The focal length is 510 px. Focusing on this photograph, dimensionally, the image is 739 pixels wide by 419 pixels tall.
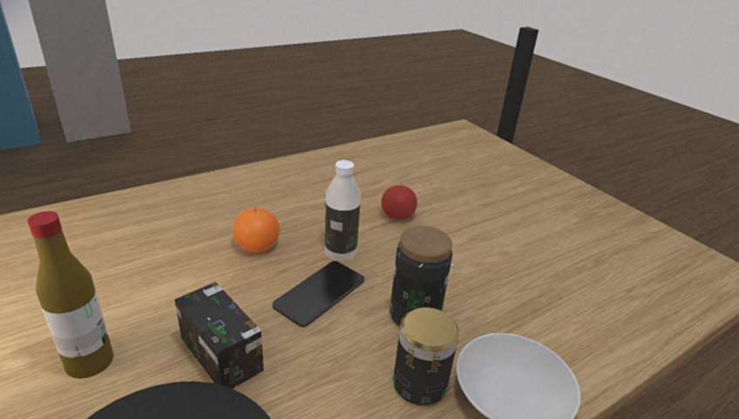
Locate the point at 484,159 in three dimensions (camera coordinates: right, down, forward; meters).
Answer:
(0.299, -0.130, 1.310)

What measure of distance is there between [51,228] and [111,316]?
24.3cm

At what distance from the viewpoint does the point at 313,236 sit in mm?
970

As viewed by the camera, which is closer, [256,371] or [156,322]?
[256,371]

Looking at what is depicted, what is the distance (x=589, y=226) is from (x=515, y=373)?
18.80 inches

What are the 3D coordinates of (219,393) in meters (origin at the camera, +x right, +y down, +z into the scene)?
(-0.189, 0.230, 0.636)

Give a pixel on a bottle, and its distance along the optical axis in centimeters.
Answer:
(342,214), 85.9 centimeters

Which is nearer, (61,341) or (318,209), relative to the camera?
(61,341)

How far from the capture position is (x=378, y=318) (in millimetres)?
794

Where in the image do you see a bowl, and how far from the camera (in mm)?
[517,379], 705 mm

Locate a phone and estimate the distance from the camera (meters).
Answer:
(317, 293), 0.820 meters

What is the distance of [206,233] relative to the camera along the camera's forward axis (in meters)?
0.954

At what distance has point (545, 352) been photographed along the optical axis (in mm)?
712

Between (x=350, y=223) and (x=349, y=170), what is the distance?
0.095m

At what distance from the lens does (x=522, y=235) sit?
1.020m

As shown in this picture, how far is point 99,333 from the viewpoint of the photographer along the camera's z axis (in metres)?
0.652

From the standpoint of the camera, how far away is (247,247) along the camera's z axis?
0.883m

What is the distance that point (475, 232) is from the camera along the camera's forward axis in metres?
1.017

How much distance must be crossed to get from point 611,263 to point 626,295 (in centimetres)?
9.2

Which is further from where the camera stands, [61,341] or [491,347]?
[491,347]
